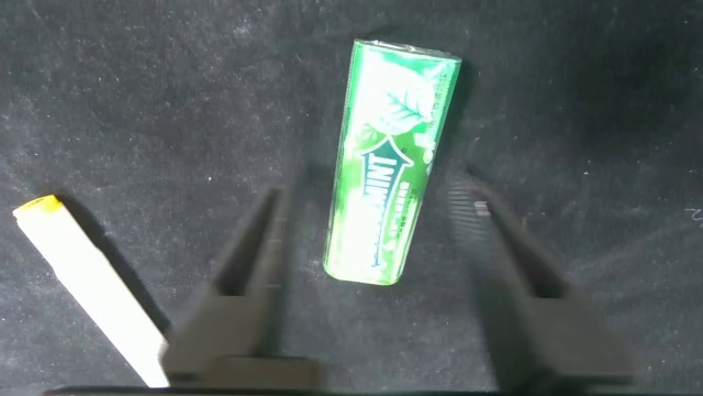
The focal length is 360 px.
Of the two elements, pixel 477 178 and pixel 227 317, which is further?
pixel 477 178

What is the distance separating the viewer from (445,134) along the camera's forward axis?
11.8 cm

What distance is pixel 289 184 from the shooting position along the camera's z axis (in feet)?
0.427

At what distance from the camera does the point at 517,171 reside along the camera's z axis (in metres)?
0.123

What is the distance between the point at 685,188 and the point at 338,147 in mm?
120

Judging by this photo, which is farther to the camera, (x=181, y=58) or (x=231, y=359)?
(x=181, y=58)

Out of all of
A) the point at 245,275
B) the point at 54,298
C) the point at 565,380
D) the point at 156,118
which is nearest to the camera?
the point at 565,380

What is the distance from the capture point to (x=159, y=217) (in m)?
0.142

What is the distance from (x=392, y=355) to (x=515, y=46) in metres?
0.141

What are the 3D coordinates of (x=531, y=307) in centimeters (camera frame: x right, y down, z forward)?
(4.5, 2.6, 8.7)

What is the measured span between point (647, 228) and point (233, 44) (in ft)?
0.518

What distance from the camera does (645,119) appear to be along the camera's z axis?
0.111 meters

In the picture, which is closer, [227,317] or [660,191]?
[227,317]

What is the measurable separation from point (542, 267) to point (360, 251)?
0.055 metres

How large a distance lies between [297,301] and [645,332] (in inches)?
6.06

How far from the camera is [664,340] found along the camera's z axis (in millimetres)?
156

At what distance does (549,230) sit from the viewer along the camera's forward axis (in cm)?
13.3

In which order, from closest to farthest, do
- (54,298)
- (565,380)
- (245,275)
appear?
(565,380)
(245,275)
(54,298)

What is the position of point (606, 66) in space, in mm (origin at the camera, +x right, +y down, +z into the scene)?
(76, -40, 104)

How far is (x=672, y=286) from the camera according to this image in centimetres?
14.2

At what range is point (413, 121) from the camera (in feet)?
0.327

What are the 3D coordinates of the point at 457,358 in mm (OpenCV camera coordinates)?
(52, 75, 170)

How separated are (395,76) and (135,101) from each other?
8.9 centimetres
